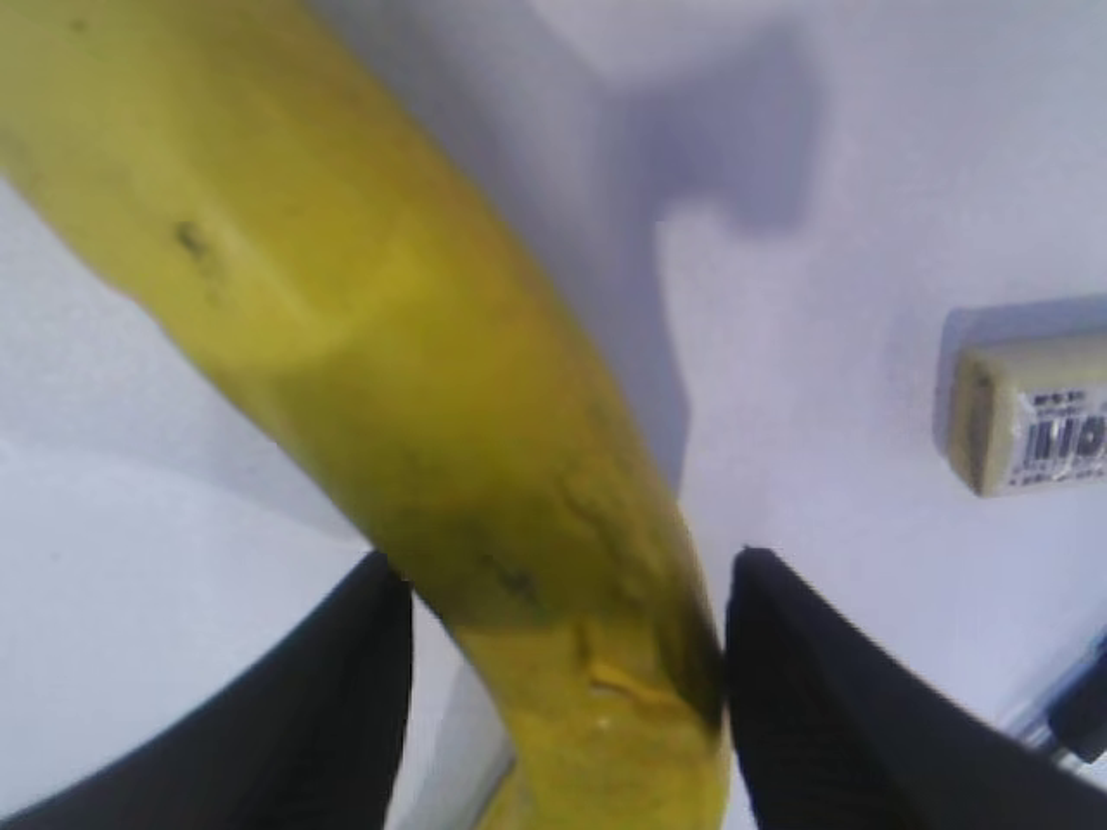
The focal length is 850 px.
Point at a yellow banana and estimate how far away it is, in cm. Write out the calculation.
Position in the image: (433, 383)
Endpoints: (296, 460), (545, 279)
Size in the image = √((545 - 296)² + (460 - 279)²) = 308 px
Actual size ≈ 3.2 cm
Depth = focal length × actual size / size in the image = 850 × 3.2 / 308 = 8.8 cm
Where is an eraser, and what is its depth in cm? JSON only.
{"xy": [1030, 415], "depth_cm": 12.3}
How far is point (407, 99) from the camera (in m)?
0.107
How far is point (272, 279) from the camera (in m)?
0.078
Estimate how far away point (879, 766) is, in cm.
7.0
